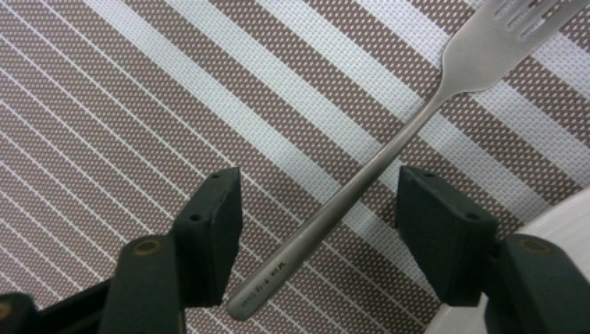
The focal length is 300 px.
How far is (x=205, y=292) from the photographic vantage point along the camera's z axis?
0.072m

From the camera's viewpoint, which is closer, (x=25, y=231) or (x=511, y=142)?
(x=511, y=142)

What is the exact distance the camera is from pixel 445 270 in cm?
7.2

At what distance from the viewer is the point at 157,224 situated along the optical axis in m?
0.142

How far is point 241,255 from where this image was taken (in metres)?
0.138

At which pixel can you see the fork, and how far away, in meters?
(390, 156), 0.120 meters

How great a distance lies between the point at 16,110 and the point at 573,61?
239 millimetres

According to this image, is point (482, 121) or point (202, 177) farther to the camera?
point (202, 177)

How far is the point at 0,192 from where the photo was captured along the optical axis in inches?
6.05

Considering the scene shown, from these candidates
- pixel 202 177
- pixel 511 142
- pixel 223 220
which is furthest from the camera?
pixel 202 177

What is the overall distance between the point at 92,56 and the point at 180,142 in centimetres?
5.7

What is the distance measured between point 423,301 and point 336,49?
0.111 metres

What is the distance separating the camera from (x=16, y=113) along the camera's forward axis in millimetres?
146

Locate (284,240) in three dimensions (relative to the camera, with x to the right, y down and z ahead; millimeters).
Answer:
(-5, 32, 134)

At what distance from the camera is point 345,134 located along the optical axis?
4.86 inches

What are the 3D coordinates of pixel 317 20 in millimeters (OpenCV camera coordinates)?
(9, -58, 119)

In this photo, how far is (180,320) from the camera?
0.155 feet

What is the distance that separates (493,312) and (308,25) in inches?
4.35
